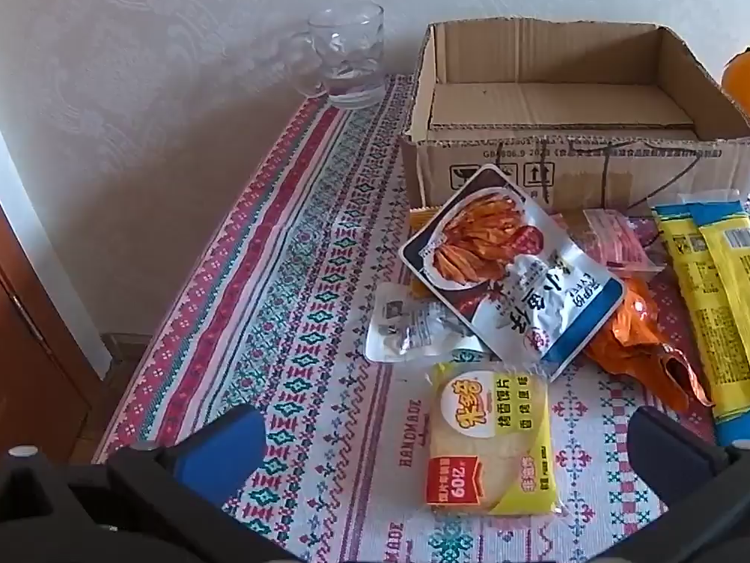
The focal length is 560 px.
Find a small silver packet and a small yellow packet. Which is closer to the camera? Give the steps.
Small silver packet: at (409, 330), depth ≈ 32.0 cm
Small yellow packet: at (492, 442), depth ≈ 24.8 cm
Comparison: 24.8 < 32.0
Answer: small yellow packet
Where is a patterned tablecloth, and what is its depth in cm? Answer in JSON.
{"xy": [305, 300], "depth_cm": 35.7}
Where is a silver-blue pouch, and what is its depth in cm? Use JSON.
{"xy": [507, 270], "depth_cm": 31.2}
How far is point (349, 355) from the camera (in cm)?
32.0
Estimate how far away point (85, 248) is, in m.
0.828
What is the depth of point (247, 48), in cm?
60.2
